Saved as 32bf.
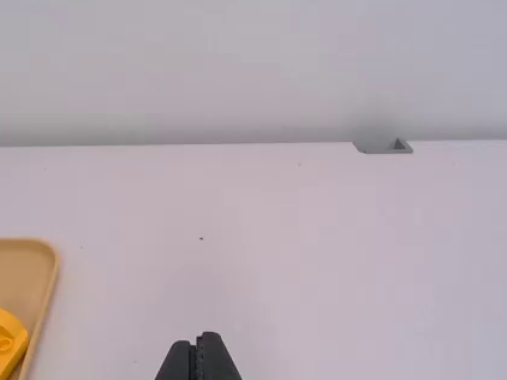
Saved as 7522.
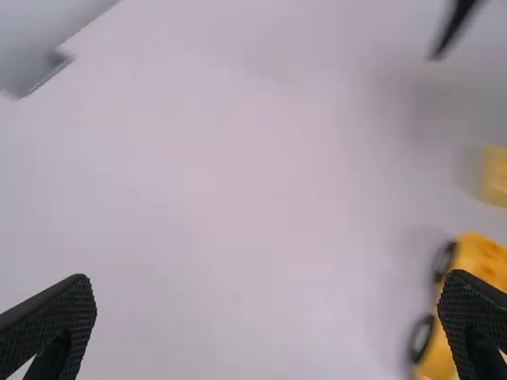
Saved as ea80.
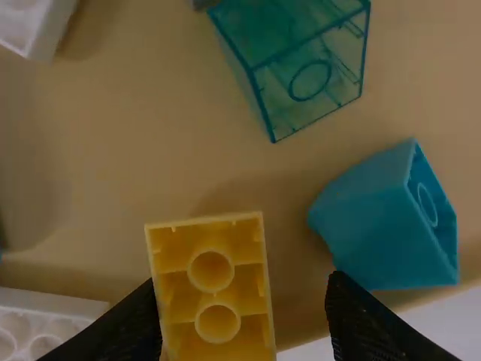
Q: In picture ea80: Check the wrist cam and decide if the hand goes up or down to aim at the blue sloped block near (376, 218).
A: up
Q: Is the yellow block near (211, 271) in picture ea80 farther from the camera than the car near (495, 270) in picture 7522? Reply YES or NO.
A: NO
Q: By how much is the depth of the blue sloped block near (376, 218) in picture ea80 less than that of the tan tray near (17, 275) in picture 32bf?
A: 29.5 centimeters
